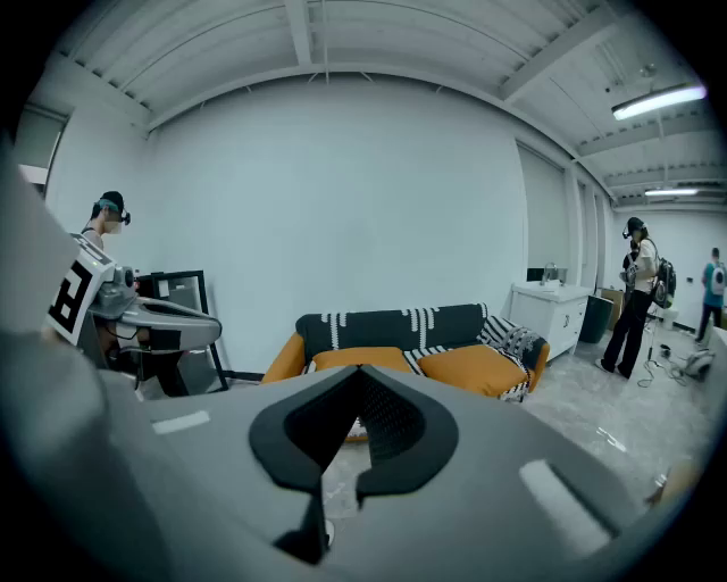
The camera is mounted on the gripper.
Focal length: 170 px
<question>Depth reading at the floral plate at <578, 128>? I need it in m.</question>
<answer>No floral plate visible.</answer>
